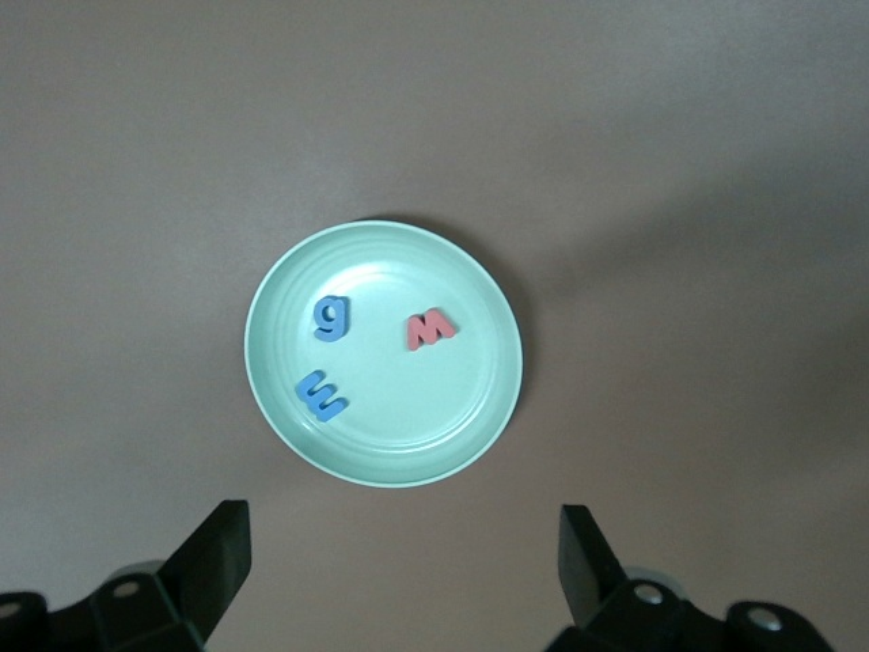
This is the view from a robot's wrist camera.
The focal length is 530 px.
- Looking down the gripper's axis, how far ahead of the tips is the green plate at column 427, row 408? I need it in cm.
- Roughly 23.8 centimetres.
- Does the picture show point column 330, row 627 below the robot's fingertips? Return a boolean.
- True.
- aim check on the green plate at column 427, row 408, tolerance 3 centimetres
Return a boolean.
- True
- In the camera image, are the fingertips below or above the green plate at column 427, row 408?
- Below.
